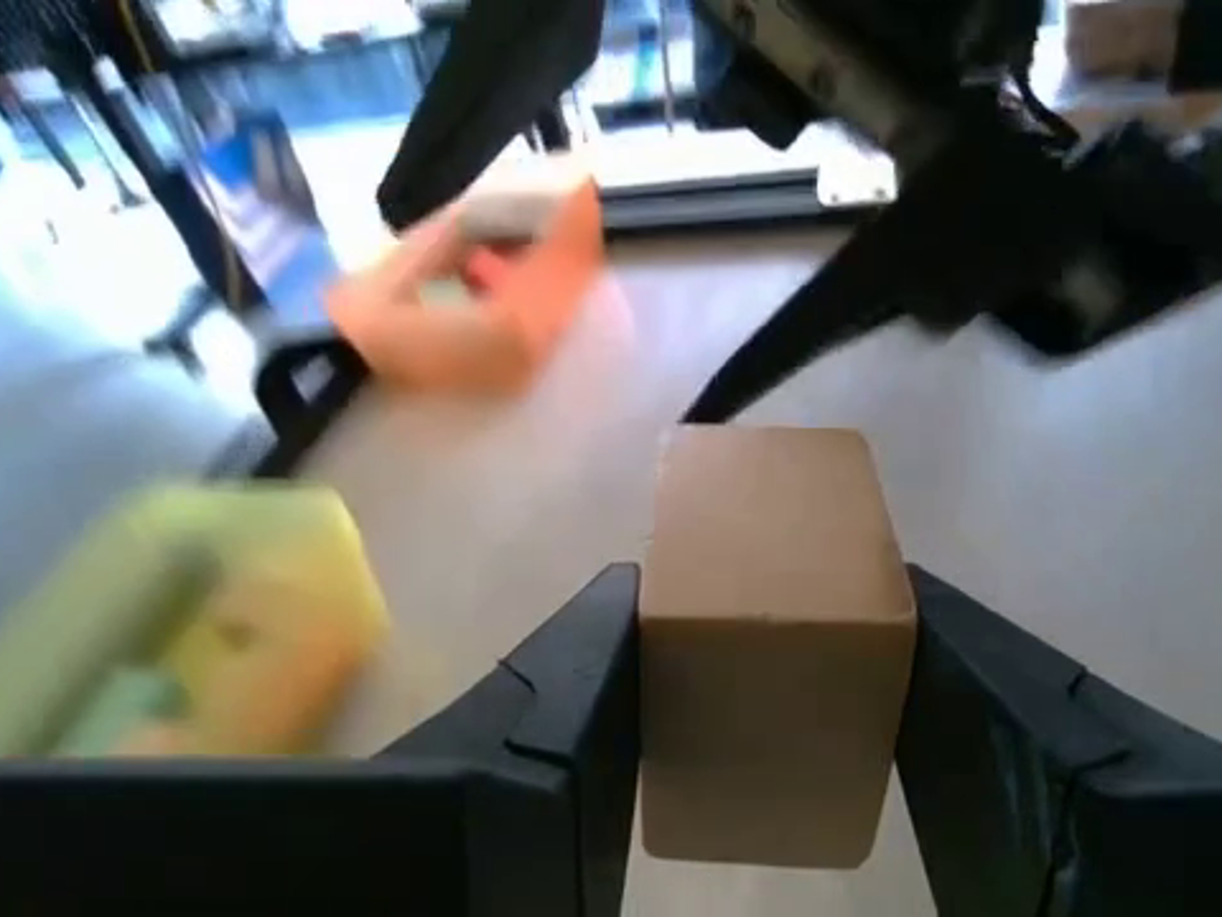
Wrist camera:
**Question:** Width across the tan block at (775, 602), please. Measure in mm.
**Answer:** around 29 mm

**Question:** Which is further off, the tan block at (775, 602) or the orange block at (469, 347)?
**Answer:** the orange block

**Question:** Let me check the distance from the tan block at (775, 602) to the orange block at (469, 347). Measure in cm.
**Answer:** around 42.1 cm

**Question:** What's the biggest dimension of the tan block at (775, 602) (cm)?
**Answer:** around 5.7 cm

